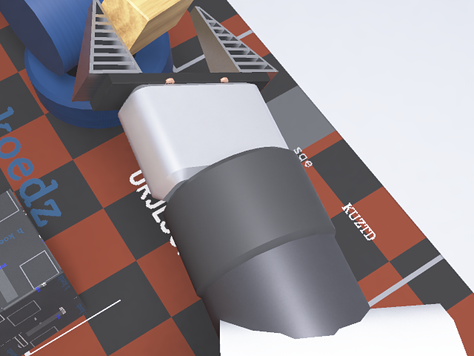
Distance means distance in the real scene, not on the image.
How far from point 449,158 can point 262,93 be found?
2.476 feet

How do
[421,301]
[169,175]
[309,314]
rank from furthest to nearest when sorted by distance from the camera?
[421,301], [169,175], [309,314]

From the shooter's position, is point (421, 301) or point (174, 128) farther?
point (421, 301)

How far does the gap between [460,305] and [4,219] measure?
310mm

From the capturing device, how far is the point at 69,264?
1.781 feet

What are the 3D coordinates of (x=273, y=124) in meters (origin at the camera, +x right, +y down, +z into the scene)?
(0.019, -0.027, 0.384)

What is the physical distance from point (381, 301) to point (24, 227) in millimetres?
244

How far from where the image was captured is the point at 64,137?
594 millimetres

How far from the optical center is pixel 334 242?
33.5 centimetres

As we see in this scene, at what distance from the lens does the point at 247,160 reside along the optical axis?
33.1 centimetres

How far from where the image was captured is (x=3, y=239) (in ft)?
1.541

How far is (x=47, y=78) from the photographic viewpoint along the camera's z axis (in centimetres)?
57.9

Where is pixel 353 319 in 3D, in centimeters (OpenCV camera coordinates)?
(4.8, 5.8, 31.1)

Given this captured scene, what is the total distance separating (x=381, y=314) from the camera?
31.8 centimetres

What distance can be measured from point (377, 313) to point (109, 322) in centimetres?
25.4

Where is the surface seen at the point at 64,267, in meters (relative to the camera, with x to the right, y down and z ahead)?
(-0.124, 0.064, 0.542)

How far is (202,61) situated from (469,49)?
90.0cm

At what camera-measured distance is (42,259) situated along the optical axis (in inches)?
18.22

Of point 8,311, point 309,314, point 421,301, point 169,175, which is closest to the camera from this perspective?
point 309,314

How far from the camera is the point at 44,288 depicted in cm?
46.0

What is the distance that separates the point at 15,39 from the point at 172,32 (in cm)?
13.4

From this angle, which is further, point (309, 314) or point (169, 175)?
point (169, 175)

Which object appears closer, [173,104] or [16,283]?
[173,104]
